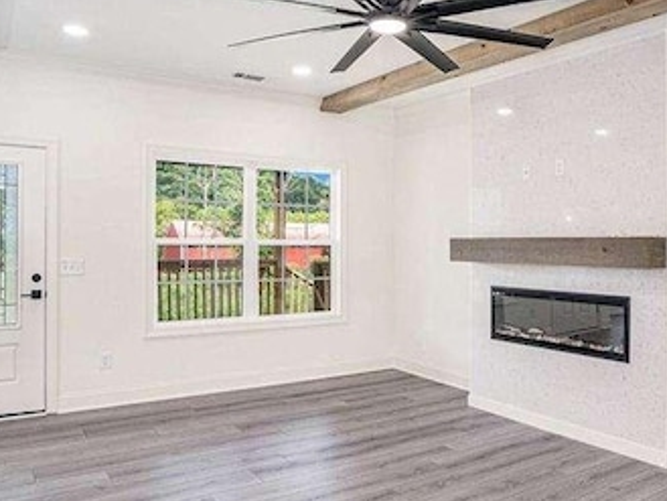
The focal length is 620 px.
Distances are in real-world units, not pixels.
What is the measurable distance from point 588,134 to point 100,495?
3.77 meters

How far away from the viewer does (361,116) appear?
6626 millimetres

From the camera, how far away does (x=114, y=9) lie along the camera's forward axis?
13.5ft

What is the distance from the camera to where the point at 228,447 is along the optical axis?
4.32m

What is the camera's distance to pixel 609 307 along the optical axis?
158 inches

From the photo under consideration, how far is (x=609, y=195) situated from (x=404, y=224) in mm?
2854

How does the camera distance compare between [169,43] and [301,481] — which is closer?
[301,481]

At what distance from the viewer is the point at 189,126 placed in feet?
19.1

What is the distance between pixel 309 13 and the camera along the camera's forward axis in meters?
3.93

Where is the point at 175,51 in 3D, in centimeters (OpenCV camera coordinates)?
(-116, -151, 497)

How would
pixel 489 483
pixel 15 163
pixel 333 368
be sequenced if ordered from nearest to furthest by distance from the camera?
pixel 489 483
pixel 15 163
pixel 333 368

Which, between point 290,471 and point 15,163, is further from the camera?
point 15,163

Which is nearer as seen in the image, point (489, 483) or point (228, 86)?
point (489, 483)

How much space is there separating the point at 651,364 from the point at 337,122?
3.95 m

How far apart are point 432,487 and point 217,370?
294 centimetres

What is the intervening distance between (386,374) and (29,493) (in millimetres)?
3555

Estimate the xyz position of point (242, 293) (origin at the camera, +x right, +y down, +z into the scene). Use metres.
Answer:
(-0.83, 0.41, 6.17)

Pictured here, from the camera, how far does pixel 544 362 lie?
4.54 meters

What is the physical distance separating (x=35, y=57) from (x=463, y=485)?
4520mm

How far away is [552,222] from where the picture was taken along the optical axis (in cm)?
450

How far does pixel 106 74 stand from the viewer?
18.0ft

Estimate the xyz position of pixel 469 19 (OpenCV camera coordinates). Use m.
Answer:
(0.88, -1.49, 3.93)

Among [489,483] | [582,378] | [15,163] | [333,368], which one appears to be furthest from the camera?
[333,368]
